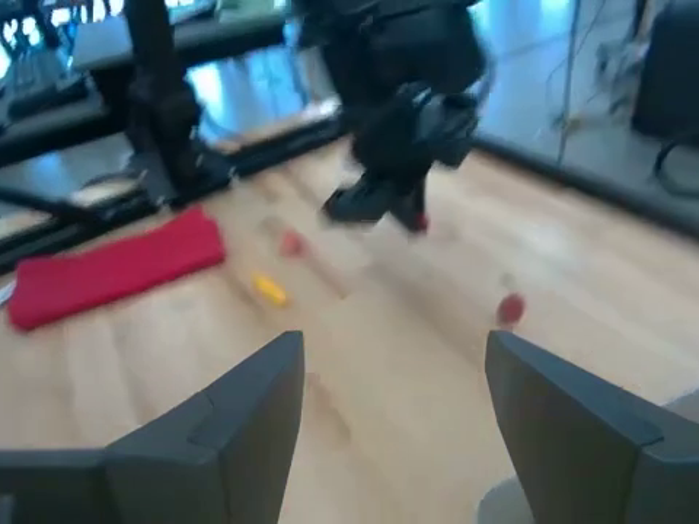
Operator: Quick one: depth of the spot at pixel <552, 69>? No need to be exact.
Robot: 328 cm
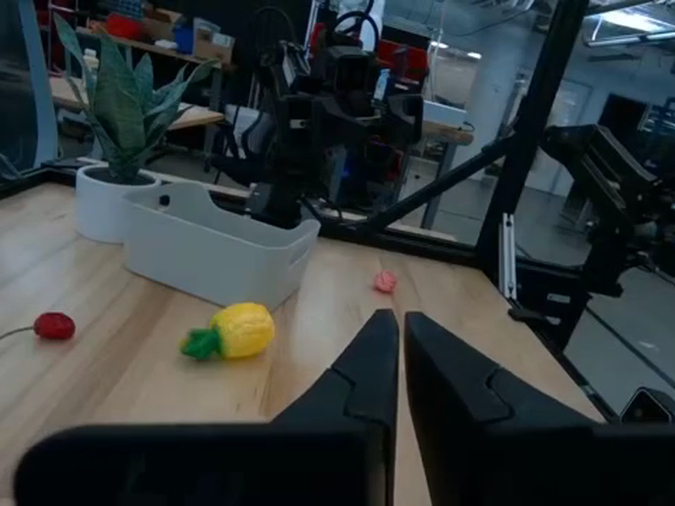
Operator: Quick one: depth of the spot at pixel <265, 287>? No need to be exact.
Robot: 48 cm
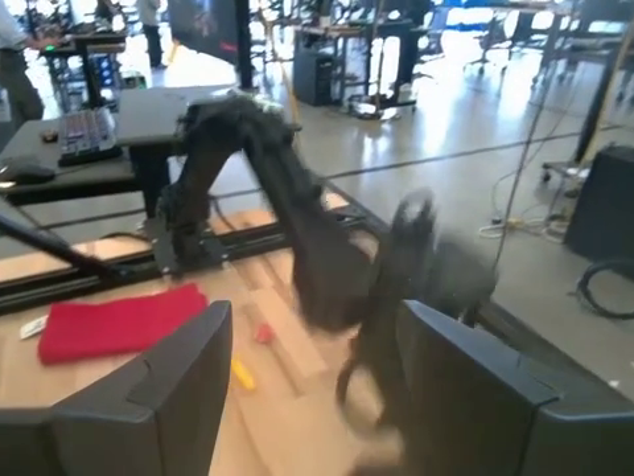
Operator: Quick one: depth of the spot at pixel <75, 362>? No need to be exact.
Robot: 57 cm
